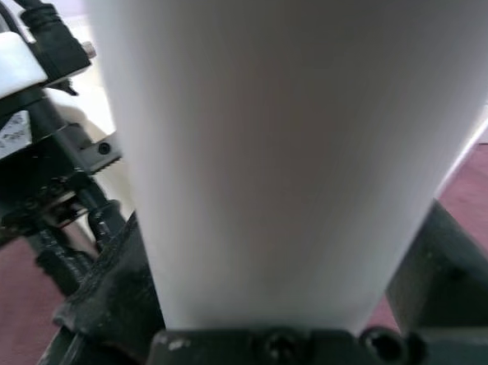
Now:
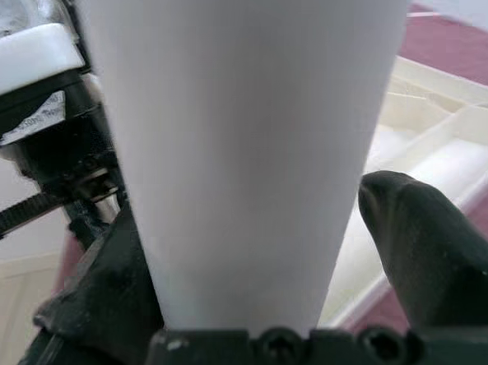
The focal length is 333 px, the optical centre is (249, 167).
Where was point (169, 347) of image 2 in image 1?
on the gripper
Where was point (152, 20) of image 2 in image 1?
out of view
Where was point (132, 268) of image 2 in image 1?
on the gripper
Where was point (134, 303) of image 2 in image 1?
on the gripper
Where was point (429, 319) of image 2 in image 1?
on the gripper
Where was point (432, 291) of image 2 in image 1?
on the gripper
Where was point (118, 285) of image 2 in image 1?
on the gripper
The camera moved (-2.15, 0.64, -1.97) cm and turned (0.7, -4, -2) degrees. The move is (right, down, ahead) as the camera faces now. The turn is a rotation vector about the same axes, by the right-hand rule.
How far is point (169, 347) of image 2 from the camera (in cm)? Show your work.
Match in image 1: it moves with the camera, so can't triangulate
Depth by eye: about 5.0 cm
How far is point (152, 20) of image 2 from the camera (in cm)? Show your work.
Match in image 1: out of view, so can't triangulate
Depth by eye: about 4.2 cm
